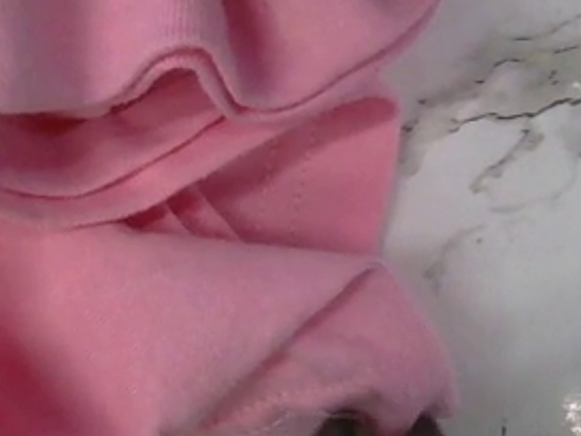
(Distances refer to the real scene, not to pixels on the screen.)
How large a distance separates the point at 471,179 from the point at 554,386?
4.1 centimetres

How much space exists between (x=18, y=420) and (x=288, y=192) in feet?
0.187

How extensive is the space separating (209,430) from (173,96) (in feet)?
0.176

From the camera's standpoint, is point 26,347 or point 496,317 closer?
point 26,347

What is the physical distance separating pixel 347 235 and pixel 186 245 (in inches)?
1.23

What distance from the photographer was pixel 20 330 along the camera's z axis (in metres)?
0.127

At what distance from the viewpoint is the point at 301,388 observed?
13.5 centimetres

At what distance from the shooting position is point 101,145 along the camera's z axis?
0.126 meters

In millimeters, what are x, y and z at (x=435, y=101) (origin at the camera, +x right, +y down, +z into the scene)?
(26, -21, 151)

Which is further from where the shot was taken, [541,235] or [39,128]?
[541,235]

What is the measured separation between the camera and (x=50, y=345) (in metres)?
0.127

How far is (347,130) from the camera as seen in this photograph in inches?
5.72

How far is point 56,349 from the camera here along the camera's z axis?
0.416 feet

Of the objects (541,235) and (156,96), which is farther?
(541,235)

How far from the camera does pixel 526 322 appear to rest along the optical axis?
14.9cm

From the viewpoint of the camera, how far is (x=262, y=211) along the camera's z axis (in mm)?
148

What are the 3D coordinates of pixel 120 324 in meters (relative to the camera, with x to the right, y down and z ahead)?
(-0.025, 0.016, 0.126)

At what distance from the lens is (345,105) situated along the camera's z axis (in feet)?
0.468

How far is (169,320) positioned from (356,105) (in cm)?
4.8

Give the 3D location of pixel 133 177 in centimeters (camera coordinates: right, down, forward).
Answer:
(-2.2, -0.5, 12.8)
